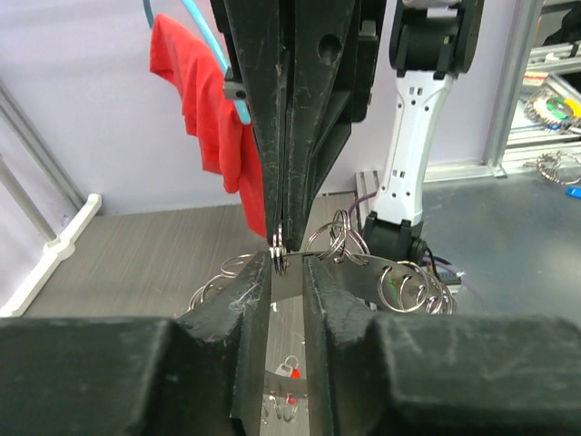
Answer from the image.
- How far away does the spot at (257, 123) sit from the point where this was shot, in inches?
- Depth: 5.4 in.
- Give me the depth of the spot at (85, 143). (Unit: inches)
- Depth: 32.3 in.
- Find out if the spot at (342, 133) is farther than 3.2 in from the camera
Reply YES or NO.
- YES
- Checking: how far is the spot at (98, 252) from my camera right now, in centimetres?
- 78.8 cm or so.
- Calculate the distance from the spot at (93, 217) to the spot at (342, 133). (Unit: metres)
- About 0.887 m apart.
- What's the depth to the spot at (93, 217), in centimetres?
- The depth is 89.5 cm.
